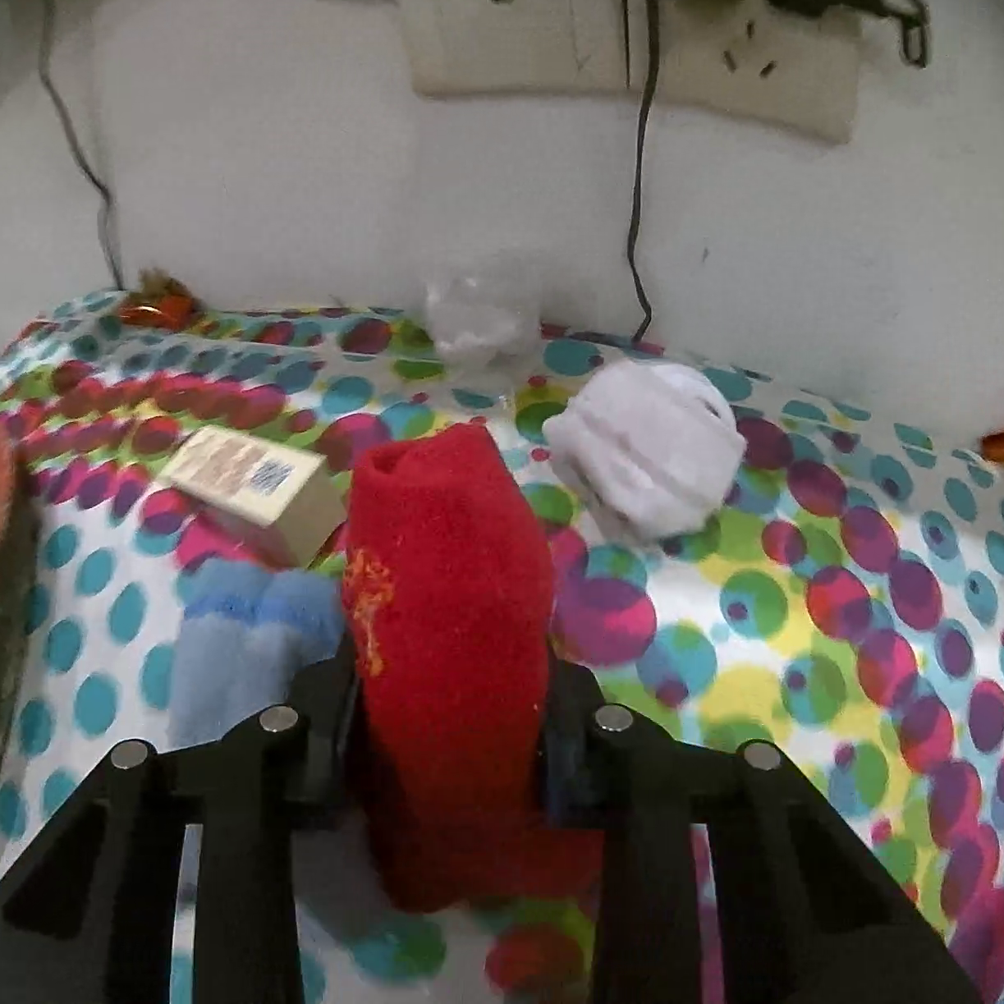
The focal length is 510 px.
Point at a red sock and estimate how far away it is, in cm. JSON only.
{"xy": [448, 584], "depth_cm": 8.0}
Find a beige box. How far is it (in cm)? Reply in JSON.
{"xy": [258, 488], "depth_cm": 14.8}
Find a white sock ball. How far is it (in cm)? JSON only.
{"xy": [652, 446], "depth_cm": 12.8}
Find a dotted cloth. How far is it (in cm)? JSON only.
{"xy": [814, 594], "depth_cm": 12.8}
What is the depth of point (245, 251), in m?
0.256
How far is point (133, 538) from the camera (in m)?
0.179
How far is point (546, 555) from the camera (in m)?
0.089
